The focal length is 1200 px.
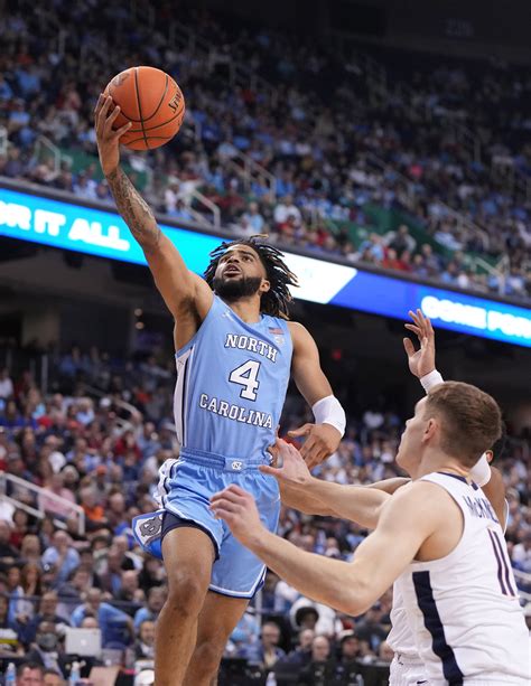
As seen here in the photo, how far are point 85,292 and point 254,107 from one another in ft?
23.4

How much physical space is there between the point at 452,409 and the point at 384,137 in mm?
25304

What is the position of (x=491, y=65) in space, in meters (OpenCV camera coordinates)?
(6.52, -8.03, 34.62)

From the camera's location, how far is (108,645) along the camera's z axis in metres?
10.7

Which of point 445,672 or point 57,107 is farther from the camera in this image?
point 57,107

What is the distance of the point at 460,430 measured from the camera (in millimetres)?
3826

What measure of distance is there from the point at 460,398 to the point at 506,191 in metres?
25.7

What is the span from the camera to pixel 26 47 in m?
22.1

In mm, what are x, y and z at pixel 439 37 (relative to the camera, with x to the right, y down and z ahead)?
(5057, -8879, 34781)

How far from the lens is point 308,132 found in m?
26.8

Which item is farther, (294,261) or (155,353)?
(155,353)

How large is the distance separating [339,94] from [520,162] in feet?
16.2

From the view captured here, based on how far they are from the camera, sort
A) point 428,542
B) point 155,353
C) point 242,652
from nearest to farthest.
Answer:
point 428,542
point 242,652
point 155,353

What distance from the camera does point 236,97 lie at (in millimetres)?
26125

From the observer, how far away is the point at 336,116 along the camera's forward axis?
2828 cm

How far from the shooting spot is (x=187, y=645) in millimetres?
4961

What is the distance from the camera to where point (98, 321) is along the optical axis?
22219 millimetres

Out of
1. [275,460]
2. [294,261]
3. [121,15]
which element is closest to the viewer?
[275,460]

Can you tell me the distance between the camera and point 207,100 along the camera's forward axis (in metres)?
25.0

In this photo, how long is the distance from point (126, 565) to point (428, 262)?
11390mm

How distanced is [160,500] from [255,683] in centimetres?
471

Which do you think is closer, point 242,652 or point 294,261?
point 242,652

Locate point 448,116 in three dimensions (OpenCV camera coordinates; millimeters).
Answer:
(4761, -5882, 31141)
